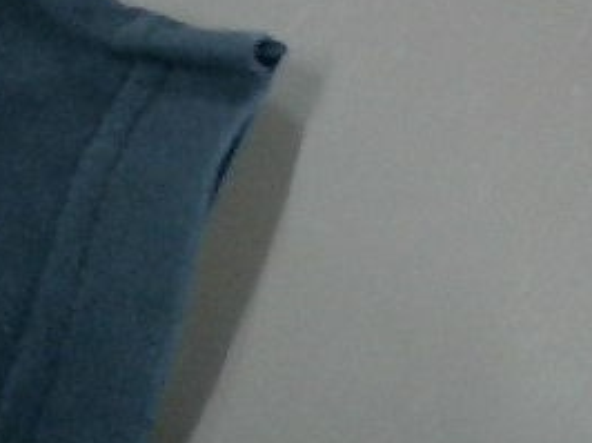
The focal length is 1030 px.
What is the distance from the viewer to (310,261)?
166mm

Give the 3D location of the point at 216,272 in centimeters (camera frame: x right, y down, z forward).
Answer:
(-1.2, 0.8, 16.6)

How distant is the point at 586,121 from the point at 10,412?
0.364ft

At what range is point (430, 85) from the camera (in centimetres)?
18.4

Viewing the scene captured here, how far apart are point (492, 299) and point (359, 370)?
2.6 cm

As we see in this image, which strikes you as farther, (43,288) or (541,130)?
(541,130)

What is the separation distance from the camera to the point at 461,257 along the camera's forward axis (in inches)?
6.70

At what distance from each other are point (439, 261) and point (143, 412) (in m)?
0.05

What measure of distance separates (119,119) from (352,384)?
5.8cm

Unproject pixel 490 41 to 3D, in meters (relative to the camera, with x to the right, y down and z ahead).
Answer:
(0.037, -0.034, 0.191)

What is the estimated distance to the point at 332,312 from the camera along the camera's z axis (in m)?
0.16

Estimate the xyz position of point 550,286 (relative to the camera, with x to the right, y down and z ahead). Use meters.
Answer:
(0.043, 0.011, 0.171)

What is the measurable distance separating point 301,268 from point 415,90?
1.61 inches

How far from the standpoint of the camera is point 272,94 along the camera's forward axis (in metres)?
0.18

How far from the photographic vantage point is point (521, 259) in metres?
0.17

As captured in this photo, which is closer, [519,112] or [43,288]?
[43,288]

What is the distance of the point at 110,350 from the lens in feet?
0.51

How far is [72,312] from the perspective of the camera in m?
0.16

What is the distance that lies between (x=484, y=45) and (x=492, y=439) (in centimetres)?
7.5

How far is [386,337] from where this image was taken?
16.2 cm
